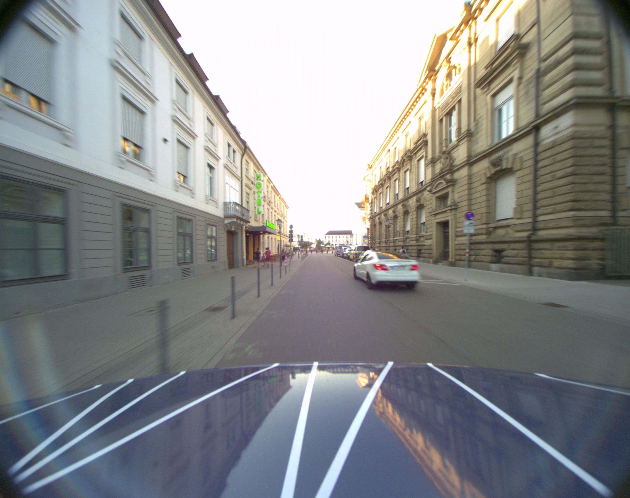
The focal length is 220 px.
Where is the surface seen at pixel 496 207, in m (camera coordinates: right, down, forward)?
(11.17, -2.69, 13.68)

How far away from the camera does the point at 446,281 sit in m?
10.9

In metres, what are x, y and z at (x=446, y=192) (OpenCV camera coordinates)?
(10.28, -4.60, 17.40)

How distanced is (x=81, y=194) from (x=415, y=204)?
982 inches

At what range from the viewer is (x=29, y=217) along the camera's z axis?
606 cm

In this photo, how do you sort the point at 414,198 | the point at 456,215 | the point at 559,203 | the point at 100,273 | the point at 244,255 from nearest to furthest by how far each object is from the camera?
1. the point at 100,273
2. the point at 559,203
3. the point at 456,215
4. the point at 244,255
5. the point at 414,198

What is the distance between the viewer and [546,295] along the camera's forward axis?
744 cm

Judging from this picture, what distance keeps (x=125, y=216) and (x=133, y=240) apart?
1782 mm

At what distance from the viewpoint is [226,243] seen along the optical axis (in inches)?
661

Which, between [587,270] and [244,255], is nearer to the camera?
[587,270]

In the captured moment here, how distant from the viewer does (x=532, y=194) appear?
10920 mm

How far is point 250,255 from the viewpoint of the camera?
2373 cm

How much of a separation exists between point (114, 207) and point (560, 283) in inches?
683

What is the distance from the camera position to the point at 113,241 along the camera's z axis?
7.41 metres

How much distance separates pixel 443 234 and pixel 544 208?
883 cm

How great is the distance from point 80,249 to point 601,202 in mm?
18770

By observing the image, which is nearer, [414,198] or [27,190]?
[27,190]

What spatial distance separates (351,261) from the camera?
26.5 meters

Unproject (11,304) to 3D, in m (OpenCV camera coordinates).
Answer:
(-6.76, 1.18, 4.91)

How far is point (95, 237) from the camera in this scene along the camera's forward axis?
6843mm

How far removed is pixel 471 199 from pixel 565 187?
5813mm

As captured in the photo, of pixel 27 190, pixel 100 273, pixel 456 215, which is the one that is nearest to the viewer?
pixel 27 190

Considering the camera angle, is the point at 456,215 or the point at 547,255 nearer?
the point at 547,255
